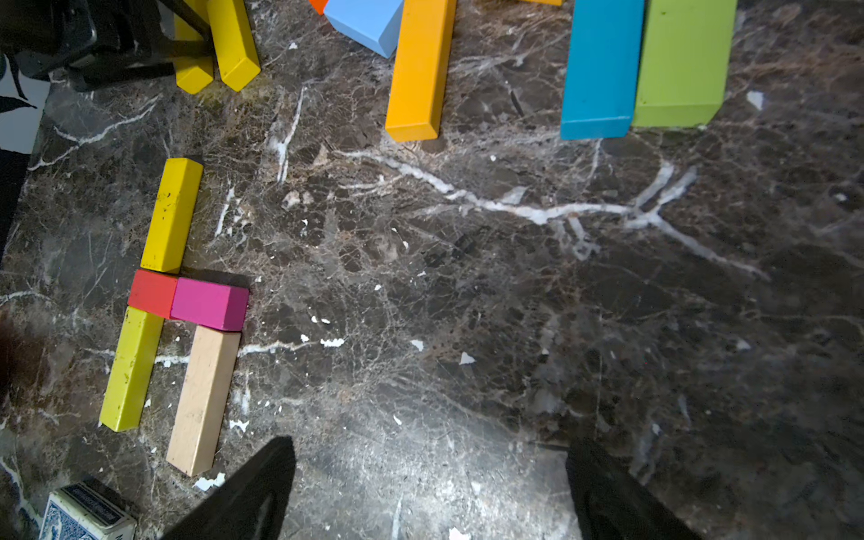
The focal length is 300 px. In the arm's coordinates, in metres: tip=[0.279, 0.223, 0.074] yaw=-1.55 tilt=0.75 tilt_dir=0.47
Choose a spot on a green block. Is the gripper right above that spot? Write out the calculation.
Green block: at (681, 61)
Going straight down, the gripper lands at: (476, 411)
Error right in the picture: about 0.096 m
Error up in the picture: about 0.140 m
Picture right, in the arm's axes = (cos(yaw), sin(yaw)) = (cos(-1.55), sin(-1.55)) = (0.021, -1.000)
Picture up, in the arm's axes = (-sin(yaw), cos(yaw)) = (1.000, 0.021)
Move = error right * picture right + error up * picture up = 0.096 * (0.021, -1.000) + 0.140 * (1.000, 0.021) = (0.142, -0.093) m
Goal = tip + move = (0.279, 0.223) + (0.142, -0.093) = (0.421, 0.130) m
Distance to move = sqrt(0.142^2 + (-0.093)^2) = 0.170 m
Lined up (within 0.02 m)? 0.170 >= 0.02, so no
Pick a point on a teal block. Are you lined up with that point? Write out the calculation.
Teal block: at (600, 69)
Going straight down, the gripper lands at: (476, 411)
Error right in the picture: about 0.066 m
Error up in the picture: about 0.147 m
Picture right, in the arm's axes = (cos(yaw), sin(yaw)) = (cos(-1.55), sin(-1.55)) = (0.021, -1.000)
Picture up, in the arm's axes = (-sin(yaw), cos(yaw)) = (1.000, 0.021)
Move = error right * picture right + error up * picture up = 0.066 * (0.021, -1.000) + 0.147 * (1.000, 0.021) = (0.148, -0.063) m
Goal = tip + move = (0.279, 0.223) + (0.148, -0.063) = (0.427, 0.160) m
Distance to move = sqrt(0.148^2 + (-0.063)^2) = 0.161 m
Lined up (within 0.02 m)? 0.161 >= 0.02, so no
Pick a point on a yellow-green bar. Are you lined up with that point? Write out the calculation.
Yellow-green bar: at (132, 370)
Going straight down, the gripper lands at: (476, 411)
Error right in the picture: about -0.274 m
Error up in the picture: about 0.010 m
Picture right, in the arm's axes = (cos(yaw), sin(yaw)) = (cos(-1.55), sin(-1.55)) = (0.021, -1.000)
Picture up, in the arm's axes = (-sin(yaw), cos(yaw)) = (1.000, 0.021)
Move = error right * picture right + error up * picture up = -0.274 * (0.021, -1.000) + 0.010 * (1.000, 0.021) = (0.004, 0.274) m
Goal = tip + move = (0.279, 0.223) + (0.004, 0.274) = (0.283, 0.497) m
Distance to move = sqrt(0.004^2 + 0.274^2) = 0.274 m
Lined up (within 0.02 m)? 0.274 >= 0.02, so no
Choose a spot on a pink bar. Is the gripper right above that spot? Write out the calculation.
Pink bar: at (211, 304)
Going straight down, the gripper lands at: (476, 411)
Error right in the picture: about -0.185 m
Error up in the picture: about 0.055 m
Picture right, in the arm's axes = (cos(yaw), sin(yaw)) = (cos(-1.55), sin(-1.55)) = (0.021, -1.000)
Picture up, in the arm's axes = (-sin(yaw), cos(yaw)) = (1.000, 0.021)
Move = error right * picture right + error up * picture up = -0.185 * (0.021, -1.000) + 0.055 * (1.000, 0.021) = (0.051, 0.186) m
Goal = tip + move = (0.279, 0.223) + (0.051, 0.186) = (0.330, 0.409) m
Distance to move = sqrt(0.051^2 + 0.186^2) = 0.193 m
Lined up (within 0.02 m)? 0.193 >= 0.02, so no
